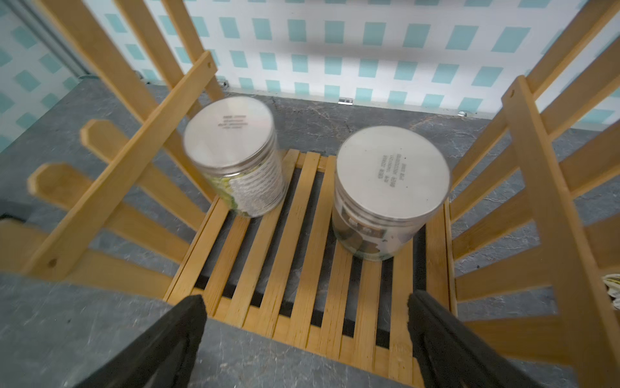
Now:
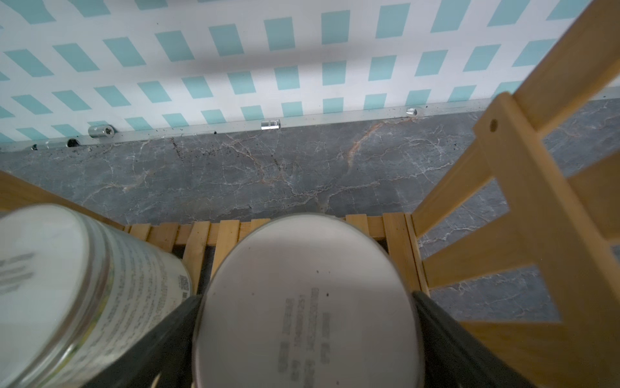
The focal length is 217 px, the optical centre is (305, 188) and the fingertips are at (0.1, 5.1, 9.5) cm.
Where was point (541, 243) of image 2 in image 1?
[521, 147]
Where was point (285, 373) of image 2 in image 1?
[381, 179]
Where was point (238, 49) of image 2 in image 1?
[340, 40]
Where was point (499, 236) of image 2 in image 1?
[504, 160]
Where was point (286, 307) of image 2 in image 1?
[383, 158]
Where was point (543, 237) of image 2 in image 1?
[523, 144]
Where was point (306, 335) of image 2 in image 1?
[393, 169]
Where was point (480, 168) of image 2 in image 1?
[500, 124]
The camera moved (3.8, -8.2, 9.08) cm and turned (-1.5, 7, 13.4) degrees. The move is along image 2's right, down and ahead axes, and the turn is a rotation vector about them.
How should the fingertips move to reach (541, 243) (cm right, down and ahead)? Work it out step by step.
Match in image 1: (521, 147)
Lens distortion: small
Corrected for the turn = (521, 147) rotated by (1.5, -7, -13.4) degrees = (461, 104)
Disparity in y = 104 - 243 = -139 px
Pixels from centre = 104 - 188 = -84 px
Depth = (focal length * move down - pixels from centre * move ahead) / disparity = (217 * (-8.2) - (-84) * 9.08) / (-139) = (-1779.4 - (-762.72)) / (-139) = -1016.68 / (-139) = 7.3 cm
Right of the camera = (x - centre x) * depth / focal length = (541 - 305) * 7.3 / 217 = 7.9 cm
Down from the camera = (y - centre y) * depth / focal length = (243 - 188) * 7.3 / 217 = 1.9 cm
From the fingertips = (right, down, depth) - fingertips = (7.9, 1.9, 7.3) - (0.1, 5.1, 9.5) = (7.8, -3.2, -2.2) cm
Between the fingers? no
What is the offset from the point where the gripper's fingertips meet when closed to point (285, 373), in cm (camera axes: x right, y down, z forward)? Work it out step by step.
Match in image 1: (381, 179)
Lens distortion: small
Corrected for the turn = (381, 179) rotated by (1.5, -7, -13.4) degrees = (348, 160)
Disparity in y = 160 - 373 = -213 px
Pixels from centre = 160 - 188 = -28 px
Depth = (focal length * move down - pixels from centre * move ahead) / disparity = (217 * (-8.2) - (-28) * 9.08) / (-213) = (-1779.4 - (-254.24)) / (-213) = -1525.16 / (-213) = 7.2 cm
Right of the camera: about -0.7 cm
Down from the camera: about 5.7 cm
From the fingertips = (right, down, depth) - fingertips = (-0.7, 5.7, 7.2) - (0.1, 5.1, 9.5) = (-0.8, 0.6, -2.3) cm
Between the fingers? yes
